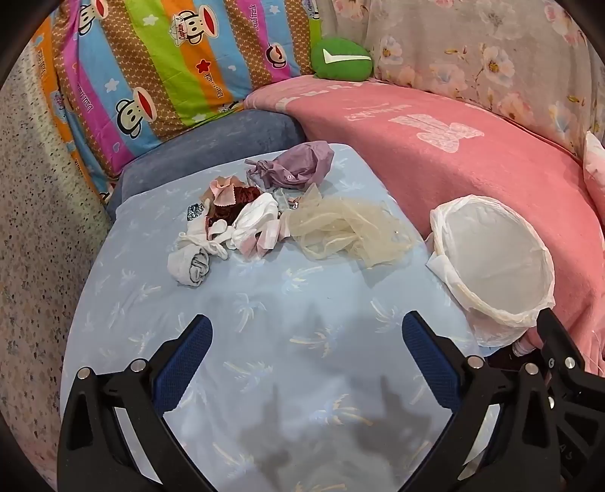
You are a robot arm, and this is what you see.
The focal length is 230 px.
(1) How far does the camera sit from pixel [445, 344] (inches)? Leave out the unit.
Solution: 3.0
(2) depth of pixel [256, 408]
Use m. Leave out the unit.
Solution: 0.191
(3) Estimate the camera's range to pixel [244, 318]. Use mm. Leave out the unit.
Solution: 263
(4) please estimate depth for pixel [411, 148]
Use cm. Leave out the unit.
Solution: 45.0
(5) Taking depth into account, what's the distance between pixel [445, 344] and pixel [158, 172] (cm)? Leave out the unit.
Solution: 82.6
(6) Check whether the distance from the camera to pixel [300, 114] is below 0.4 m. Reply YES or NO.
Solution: NO
